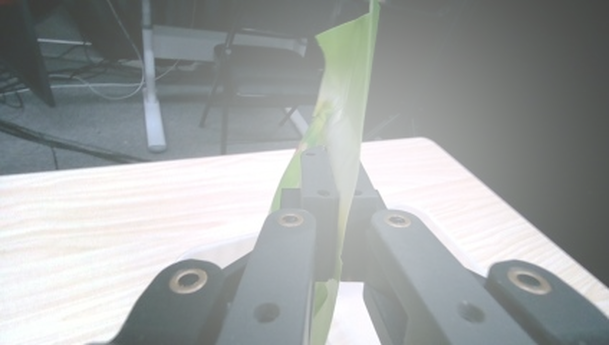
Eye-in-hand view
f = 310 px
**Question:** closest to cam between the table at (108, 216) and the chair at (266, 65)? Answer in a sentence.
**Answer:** Measured from the camera, the closer of the table at (108, 216) and the chair at (266, 65) is the table.

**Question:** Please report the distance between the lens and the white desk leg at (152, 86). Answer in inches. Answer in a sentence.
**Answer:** Relative to the camera, the white desk leg at (152, 86) sits at a depth of 57.4 inches.

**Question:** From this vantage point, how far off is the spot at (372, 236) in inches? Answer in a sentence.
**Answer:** Looking through the camera, the spot at (372, 236) is about 3.0 inches away.

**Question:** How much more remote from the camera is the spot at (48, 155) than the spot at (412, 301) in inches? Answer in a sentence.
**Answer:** From the viewpoint, the spot at (48, 155) is farther than the spot at (412, 301) by approximately 43.8 inches.

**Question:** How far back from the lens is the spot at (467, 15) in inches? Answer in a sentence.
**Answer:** The camera is separated from the spot at (467, 15) by 43.6 inches.

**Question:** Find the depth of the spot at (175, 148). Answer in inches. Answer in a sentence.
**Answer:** Looking through the camera, the spot at (175, 148) is about 53.6 inches away.

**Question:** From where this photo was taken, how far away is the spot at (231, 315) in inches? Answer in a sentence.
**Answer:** The distance from the camera to the spot at (231, 315) is 1.9 inches.

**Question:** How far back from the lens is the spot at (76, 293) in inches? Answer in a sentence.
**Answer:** The camera's distance to the spot at (76, 293) comes out to 10.0 inches.

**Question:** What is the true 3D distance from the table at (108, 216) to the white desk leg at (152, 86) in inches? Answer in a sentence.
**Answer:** The estimated distance from the white desk leg at (152, 86) to the table at (108, 216) is 52.4 inches.

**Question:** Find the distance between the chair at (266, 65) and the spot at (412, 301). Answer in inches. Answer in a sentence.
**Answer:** The 3D distance between the chair at (266, 65) and the spot at (412, 301) comes to 48.9 inches.

